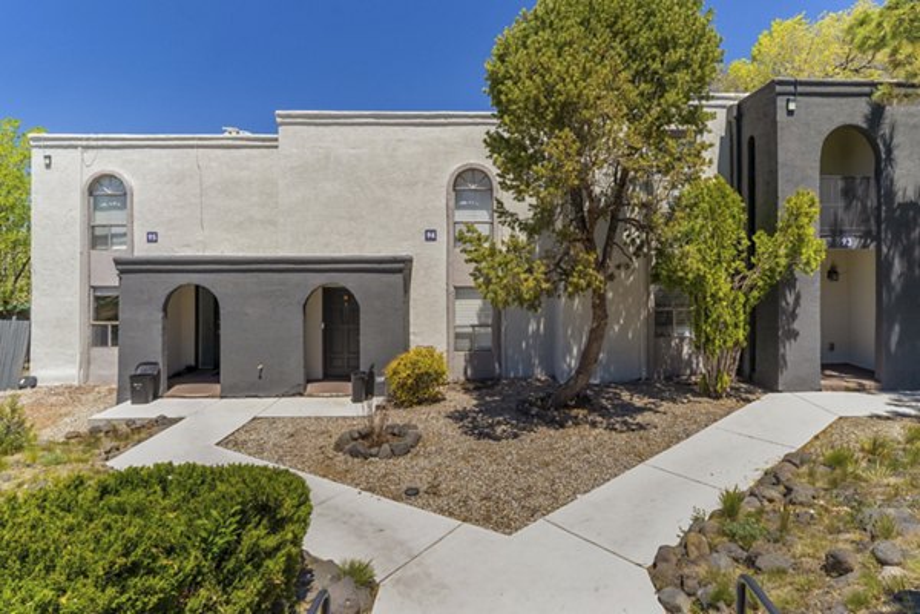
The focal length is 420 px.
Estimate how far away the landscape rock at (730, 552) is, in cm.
409.8
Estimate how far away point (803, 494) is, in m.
5.012
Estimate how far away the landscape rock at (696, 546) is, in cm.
417.2
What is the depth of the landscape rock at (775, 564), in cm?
383.6
